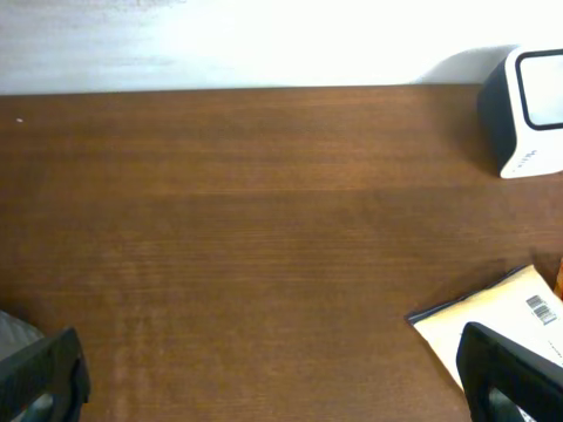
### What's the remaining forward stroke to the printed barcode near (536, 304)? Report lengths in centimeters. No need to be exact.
Roughly 20 centimeters

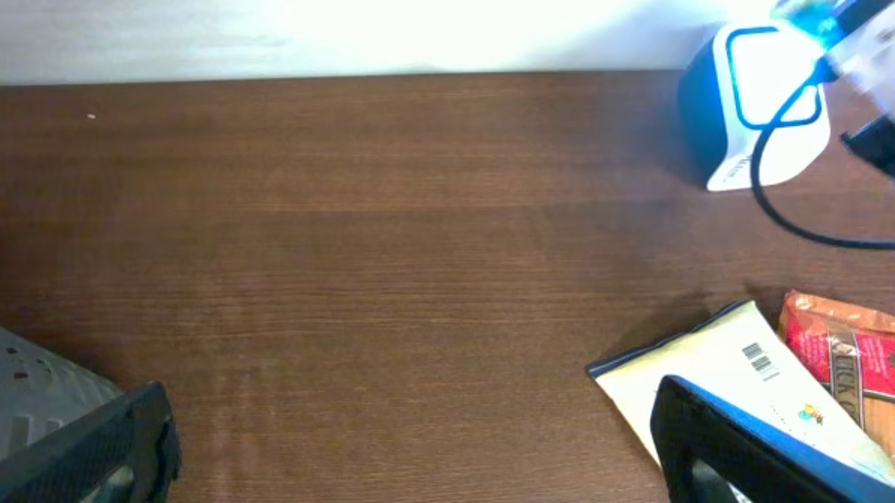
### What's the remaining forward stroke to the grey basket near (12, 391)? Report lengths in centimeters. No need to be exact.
Roughly 9 centimeters

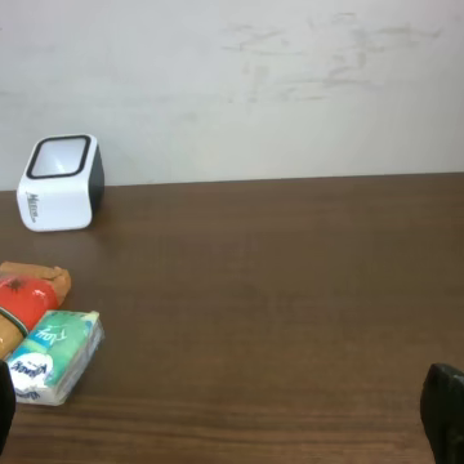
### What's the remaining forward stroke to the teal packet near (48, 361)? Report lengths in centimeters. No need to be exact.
Roughly 16 centimeters

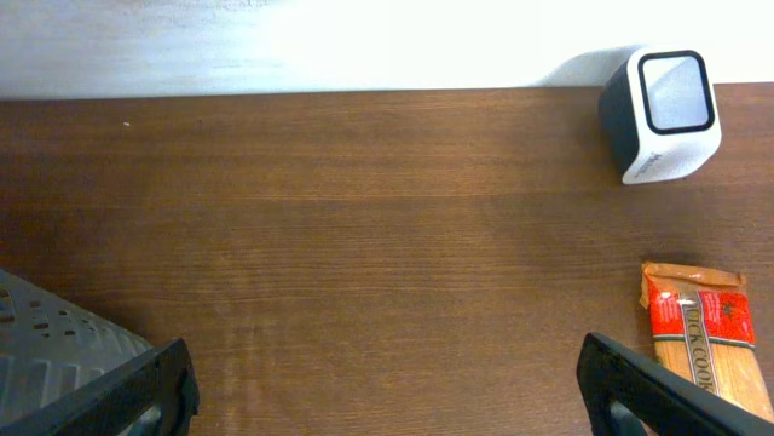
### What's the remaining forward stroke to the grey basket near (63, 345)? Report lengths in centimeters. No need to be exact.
Roughly 9 centimeters

